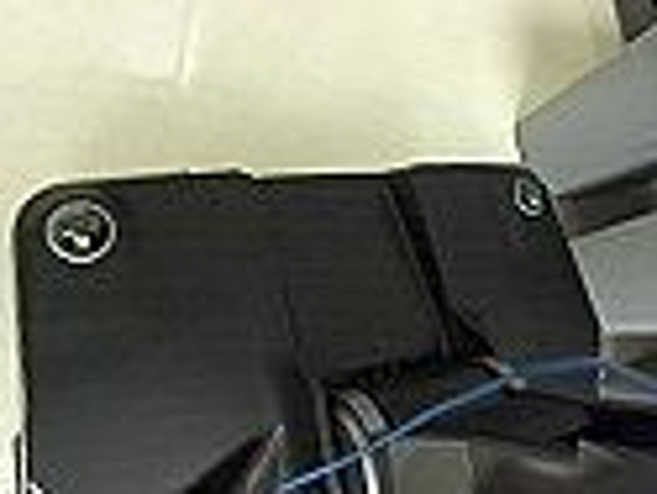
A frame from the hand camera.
Which is closest to the camera between pixel 496,34 and pixel 360,381?
Answer: pixel 360,381
hey which is further back, pixel 102,296 or pixel 113,123
Answer: pixel 113,123
Please report the distance between the lens and pixel 260,155. (Unit: mm) Digits only.
Answer: 831
How far does pixel 496,34 sit from pixel 102,296 in mm? Digits only.
Answer: 1066
Depth to pixel 622,97, please. (Unit: mm) Digits only.
Answer: 862
Is the separation between pixel 186,202 and the camera under 300 millimetres? (Y/N)
Answer: N
What's the distance between pixel 113,123 and pixel 260,155 in mm? Digits only.
Answer: 229
